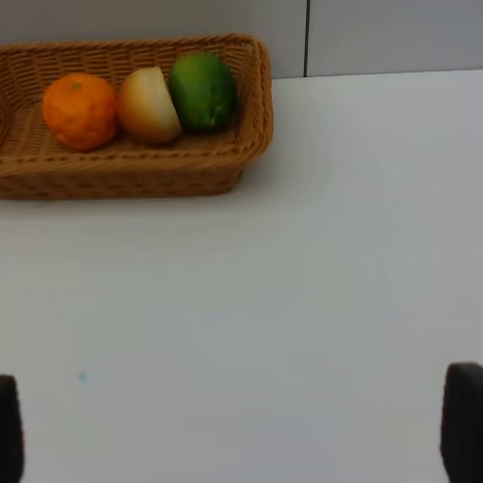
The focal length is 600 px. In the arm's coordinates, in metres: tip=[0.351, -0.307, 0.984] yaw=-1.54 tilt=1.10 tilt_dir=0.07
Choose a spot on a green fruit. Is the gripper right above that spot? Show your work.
Green fruit: at (201, 81)
Spot straight below the gripper: below the image
Error right in the image ~ -0.026 m
Error up in the image ~ 0.394 m
Image right, in the arm's axes = (cos(yaw), sin(yaw)) = (cos(-1.54), sin(-1.54)) = (0.031, -1.000)
Image up, in the arm's axes = (-sin(yaw), cos(yaw)) = (1.000, 0.031)
Move = error right * image right + error up * image up = -0.026 * (0.031, -1.000) + 0.394 * (1.000, 0.031) = (0.393, 0.038) m
Target = tip + move = (0.351, -0.307) + (0.393, 0.038) = (0.744, -0.269) m
Distance to move = sqrt(0.393**2 + 0.038**2) = 0.395 m
Lined up (within 0.02 m)? 0.395 >= 0.02, so no
